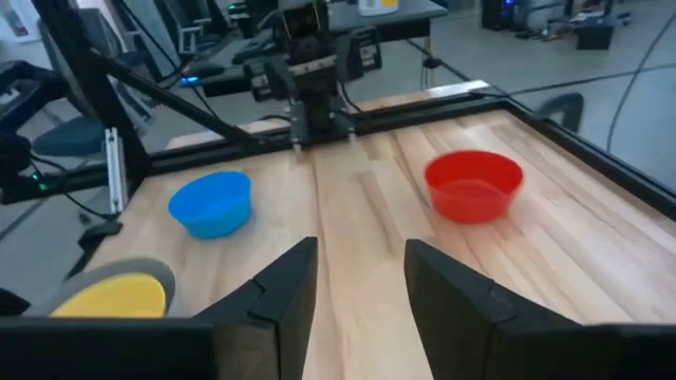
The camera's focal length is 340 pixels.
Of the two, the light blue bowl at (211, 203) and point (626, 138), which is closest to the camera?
Comparing the light blue bowl at (211, 203) and point (626, 138), the smaller distance from the camera belongs to the light blue bowl at (211, 203).
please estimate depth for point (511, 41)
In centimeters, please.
Point (511, 41) appears at a camera distance of 403.7cm.
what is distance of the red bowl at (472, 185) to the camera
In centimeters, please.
The z-distance from the camera to the red bowl at (472, 185) is 48.0cm.
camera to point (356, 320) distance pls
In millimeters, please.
Point (356, 320) appears at a camera distance of 335mm.
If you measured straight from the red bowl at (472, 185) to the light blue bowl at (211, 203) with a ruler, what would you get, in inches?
Between the red bowl at (472, 185) and the light blue bowl at (211, 203), the distance is 15.3in.
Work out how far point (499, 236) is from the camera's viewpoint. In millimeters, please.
Point (499, 236) has a depth from the camera of 397mm.
